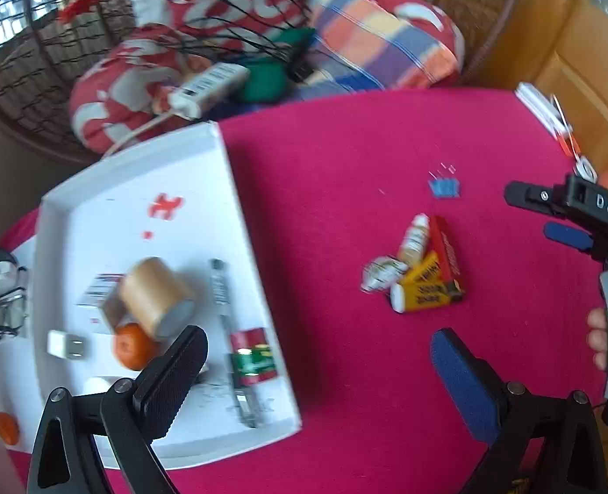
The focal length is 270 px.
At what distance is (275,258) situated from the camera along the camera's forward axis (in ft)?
0.800

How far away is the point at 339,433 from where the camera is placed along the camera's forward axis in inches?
7.18

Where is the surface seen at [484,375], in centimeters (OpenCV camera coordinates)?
(5.8, 4.1, 6.6)

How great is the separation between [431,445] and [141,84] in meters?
0.546

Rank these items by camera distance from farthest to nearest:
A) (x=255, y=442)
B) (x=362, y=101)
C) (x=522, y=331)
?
1. (x=362, y=101)
2. (x=522, y=331)
3. (x=255, y=442)

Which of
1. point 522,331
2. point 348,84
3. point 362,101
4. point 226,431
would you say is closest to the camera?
point 226,431

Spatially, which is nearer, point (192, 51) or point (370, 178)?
point (370, 178)

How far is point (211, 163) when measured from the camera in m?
0.282

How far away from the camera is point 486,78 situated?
451 millimetres

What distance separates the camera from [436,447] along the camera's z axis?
172 millimetres

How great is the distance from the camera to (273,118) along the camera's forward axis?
1.042 feet

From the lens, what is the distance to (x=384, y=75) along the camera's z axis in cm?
37.4

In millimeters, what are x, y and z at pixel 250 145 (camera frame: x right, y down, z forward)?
(-64, -119, 298)

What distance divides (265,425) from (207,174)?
0.829ft

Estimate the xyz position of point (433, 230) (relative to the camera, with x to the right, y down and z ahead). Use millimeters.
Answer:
(122, -16, 236)

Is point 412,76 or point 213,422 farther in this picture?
point 412,76

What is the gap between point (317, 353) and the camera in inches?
8.29

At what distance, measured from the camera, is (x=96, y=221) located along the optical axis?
248 mm

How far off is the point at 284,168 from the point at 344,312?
6.44 inches

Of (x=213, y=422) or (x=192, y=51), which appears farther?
(x=192, y=51)

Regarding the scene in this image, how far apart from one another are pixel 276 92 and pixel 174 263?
0.298 meters

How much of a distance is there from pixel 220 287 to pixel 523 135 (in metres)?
0.547

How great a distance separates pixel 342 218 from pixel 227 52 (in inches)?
20.95
